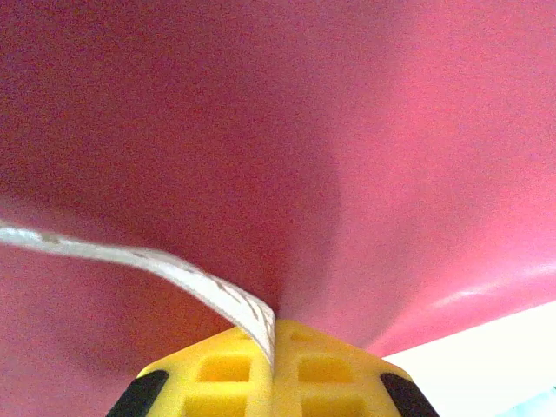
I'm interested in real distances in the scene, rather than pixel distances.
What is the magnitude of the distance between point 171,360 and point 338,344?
0.116ft

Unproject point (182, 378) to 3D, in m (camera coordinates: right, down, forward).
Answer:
(-0.016, 0.030, 0.062)

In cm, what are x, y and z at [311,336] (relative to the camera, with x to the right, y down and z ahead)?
(0.9, 2.9, 7.9)

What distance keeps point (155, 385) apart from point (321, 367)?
3.4cm

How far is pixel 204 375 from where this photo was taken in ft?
0.227

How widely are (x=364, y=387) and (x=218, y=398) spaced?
1.01 inches

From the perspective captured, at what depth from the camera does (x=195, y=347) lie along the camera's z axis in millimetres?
73

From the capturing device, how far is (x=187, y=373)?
6.4cm

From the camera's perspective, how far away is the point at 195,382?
61 millimetres

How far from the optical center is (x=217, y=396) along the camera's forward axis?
0.193 ft

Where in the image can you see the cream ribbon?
(174, 265)

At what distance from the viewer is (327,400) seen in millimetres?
59

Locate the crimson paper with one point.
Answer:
(330,130)

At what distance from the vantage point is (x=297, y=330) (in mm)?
82

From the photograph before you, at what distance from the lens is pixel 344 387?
60 millimetres
